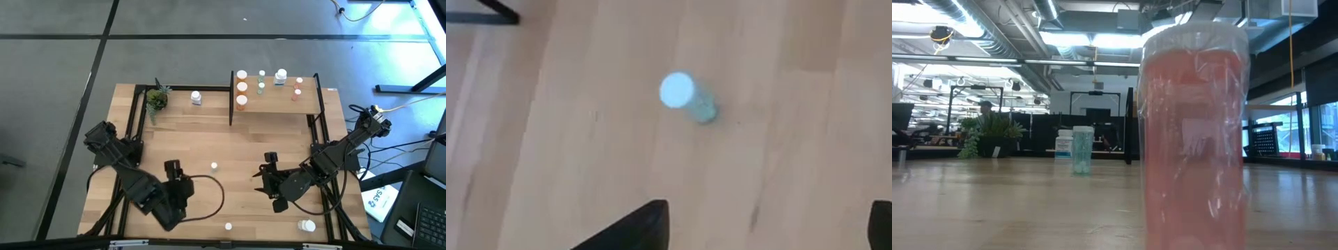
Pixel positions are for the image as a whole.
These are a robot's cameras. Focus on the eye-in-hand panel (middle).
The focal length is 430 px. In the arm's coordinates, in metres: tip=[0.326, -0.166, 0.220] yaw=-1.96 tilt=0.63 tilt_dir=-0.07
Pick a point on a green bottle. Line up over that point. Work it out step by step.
Green bottle: at (687, 98)
Spot straight below the gripper: (812, 247)
Error right in the picture ~ -0.080 m
Error up in the picture ~ 0.102 m
Picture right, in the arm's axes = (cos(yaw), sin(yaw)) = (cos(-1.96), sin(-1.96)) = (-0.379, -0.925)
Picture up, in the arm's axes = (-sin(yaw), cos(yaw)) = (0.925, -0.379)
Move = error right * picture right + error up * picture up = -0.080 * (-0.379, -0.925) + 0.102 * (0.925, -0.379) = (0.125, 0.035) m
Goal = tip + move = (0.326, -0.166) + (0.125, 0.035) = (0.451, -0.131) m
Distance to move = sqrt(0.125**2 + 0.035**2) = 0.130 m
Already lined up (within 0.02 m)? 0.130 >= 0.02, so no
